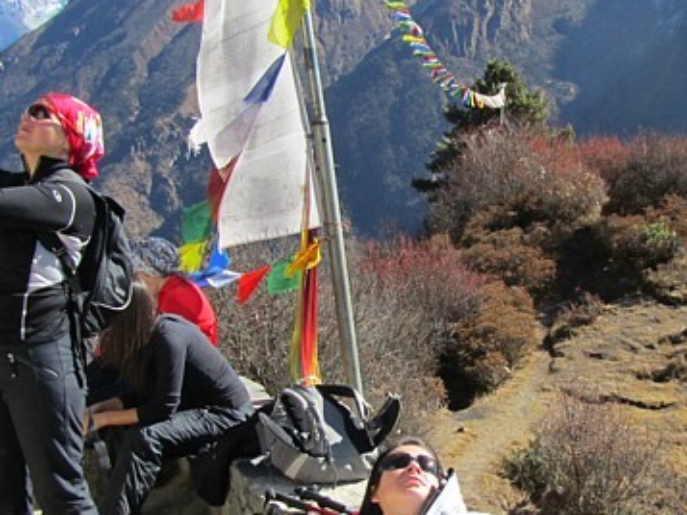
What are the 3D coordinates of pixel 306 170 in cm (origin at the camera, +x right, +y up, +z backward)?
(-15, 37, -408)

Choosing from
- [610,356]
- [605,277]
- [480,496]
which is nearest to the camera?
[480,496]

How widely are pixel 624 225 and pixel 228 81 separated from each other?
1232cm

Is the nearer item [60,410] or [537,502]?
[60,410]

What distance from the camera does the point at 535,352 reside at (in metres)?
12.6

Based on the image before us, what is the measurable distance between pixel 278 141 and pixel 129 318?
3.29 ft

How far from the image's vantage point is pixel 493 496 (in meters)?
8.02

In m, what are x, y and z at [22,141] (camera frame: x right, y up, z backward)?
(-0.98, 0.35, -3.03)

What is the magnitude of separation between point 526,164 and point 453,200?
159 cm

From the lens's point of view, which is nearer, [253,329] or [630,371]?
[253,329]

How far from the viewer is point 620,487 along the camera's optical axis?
7.87 m

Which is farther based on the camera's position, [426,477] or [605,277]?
[605,277]

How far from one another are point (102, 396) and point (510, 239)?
1228 centimetres

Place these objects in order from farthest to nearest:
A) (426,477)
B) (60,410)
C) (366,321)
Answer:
(366,321)
(60,410)
(426,477)

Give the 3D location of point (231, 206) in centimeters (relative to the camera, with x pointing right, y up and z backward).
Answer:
(-46, 21, -399)

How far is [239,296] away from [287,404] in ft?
2.37

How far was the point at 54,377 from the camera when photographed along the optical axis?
9.91 feet

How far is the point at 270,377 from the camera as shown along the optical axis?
27.8 feet

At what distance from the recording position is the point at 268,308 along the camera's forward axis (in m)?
8.85

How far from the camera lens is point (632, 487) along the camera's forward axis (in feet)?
26.1

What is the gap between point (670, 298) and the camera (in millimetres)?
13667

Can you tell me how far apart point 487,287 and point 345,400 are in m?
9.83

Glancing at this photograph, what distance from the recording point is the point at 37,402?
3004 millimetres
